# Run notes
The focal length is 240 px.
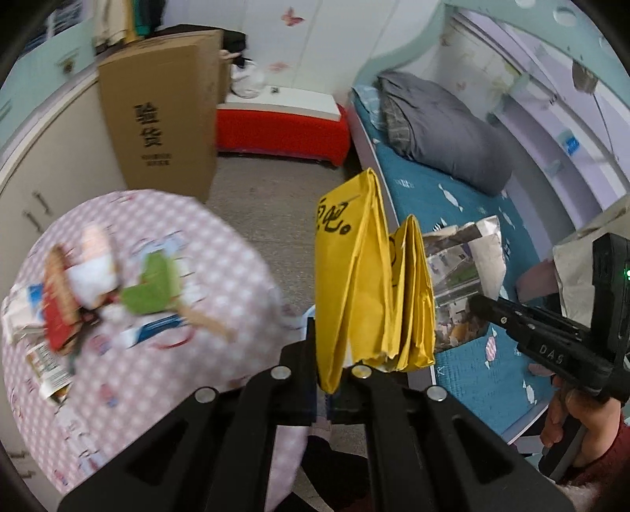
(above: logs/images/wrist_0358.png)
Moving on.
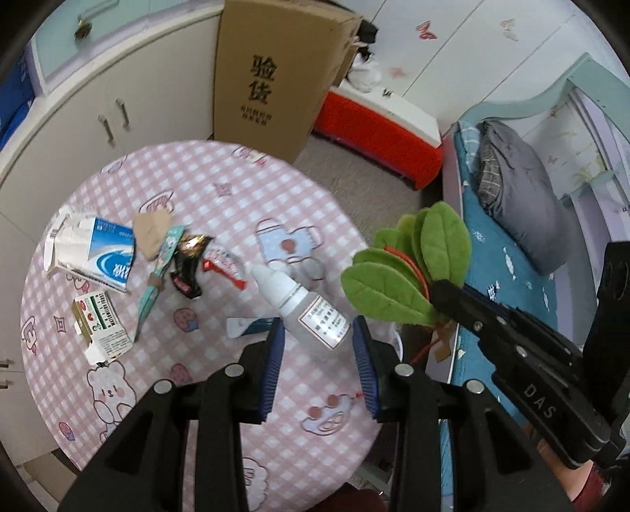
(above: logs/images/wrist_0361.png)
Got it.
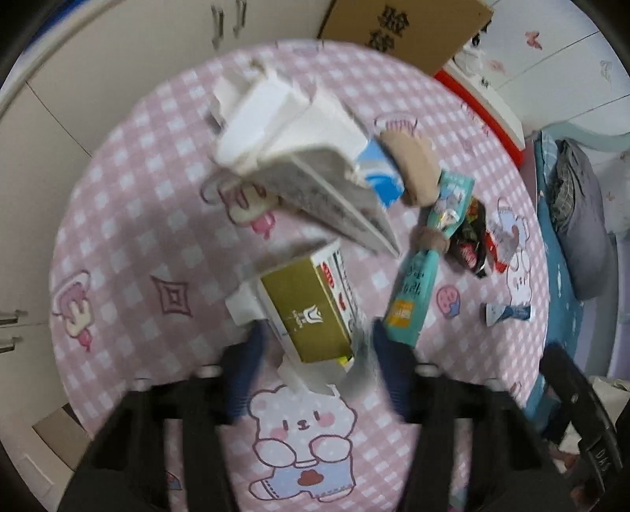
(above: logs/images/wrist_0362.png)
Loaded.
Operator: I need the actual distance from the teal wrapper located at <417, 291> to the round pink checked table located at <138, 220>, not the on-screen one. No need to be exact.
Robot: 0.19 meters
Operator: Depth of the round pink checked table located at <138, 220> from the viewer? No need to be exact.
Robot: 0.12 meters
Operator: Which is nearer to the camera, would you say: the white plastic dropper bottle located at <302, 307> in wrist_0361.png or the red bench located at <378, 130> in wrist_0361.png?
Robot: the white plastic dropper bottle
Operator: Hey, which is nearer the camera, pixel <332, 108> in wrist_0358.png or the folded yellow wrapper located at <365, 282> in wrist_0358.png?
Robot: the folded yellow wrapper located at <365, 282> in wrist_0358.png
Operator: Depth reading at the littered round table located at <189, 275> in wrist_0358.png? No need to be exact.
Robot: 0.28 meters
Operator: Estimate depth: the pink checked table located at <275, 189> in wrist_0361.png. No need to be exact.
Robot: 0.32 meters
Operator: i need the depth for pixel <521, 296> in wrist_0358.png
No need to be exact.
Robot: 0.81 meters
